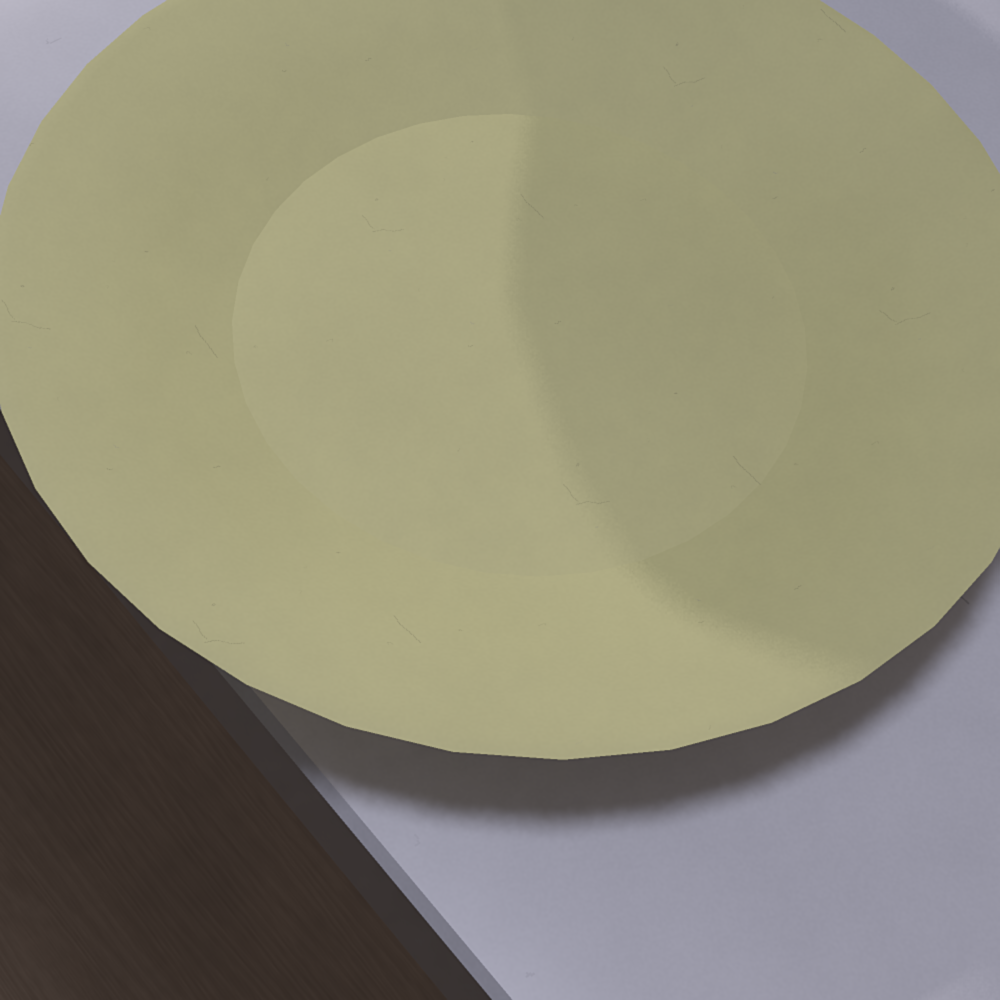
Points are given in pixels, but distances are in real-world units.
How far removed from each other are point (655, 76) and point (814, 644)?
14.0cm

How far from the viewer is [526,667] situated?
276 mm

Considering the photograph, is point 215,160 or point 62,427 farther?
point 215,160

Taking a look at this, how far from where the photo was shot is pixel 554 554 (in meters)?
0.300

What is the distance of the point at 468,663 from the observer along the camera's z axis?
0.905 feet

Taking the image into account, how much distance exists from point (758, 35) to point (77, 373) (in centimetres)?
16.0

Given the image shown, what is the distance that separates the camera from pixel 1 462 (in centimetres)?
117.3

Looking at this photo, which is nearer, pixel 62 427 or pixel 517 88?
pixel 62 427

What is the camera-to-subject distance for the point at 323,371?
1.040 feet

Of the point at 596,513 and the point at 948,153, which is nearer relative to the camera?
the point at 596,513

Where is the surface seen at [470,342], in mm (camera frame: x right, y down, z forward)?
(-6, -30, 323)

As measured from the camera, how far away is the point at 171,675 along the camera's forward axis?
1.097m

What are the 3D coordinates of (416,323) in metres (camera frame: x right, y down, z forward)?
(-0.016, -0.034, 0.324)

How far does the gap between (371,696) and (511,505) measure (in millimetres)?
54

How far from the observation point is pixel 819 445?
1.028 feet

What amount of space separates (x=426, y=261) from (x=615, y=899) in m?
0.132

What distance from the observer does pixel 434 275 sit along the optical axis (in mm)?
331
